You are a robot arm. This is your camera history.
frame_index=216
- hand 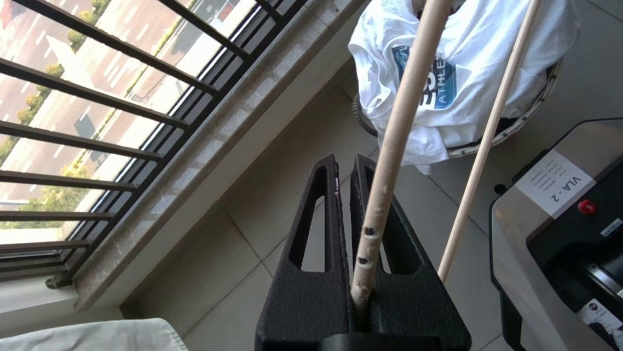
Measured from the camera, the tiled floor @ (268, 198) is 1281 mm away.
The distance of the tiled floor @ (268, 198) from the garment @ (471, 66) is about 813 mm.
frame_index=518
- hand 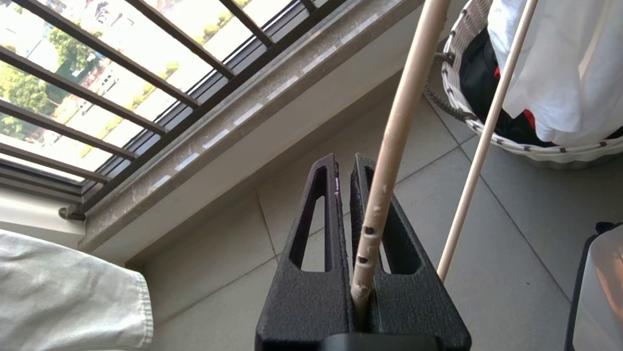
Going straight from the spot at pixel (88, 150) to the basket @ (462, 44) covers 1034 mm.
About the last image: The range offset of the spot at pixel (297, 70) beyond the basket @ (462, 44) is 243 mm.
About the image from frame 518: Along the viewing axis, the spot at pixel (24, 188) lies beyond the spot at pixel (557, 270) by 305 mm.
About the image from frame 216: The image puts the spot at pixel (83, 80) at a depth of 748 mm.
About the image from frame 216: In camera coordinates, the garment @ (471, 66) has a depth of 670 mm.
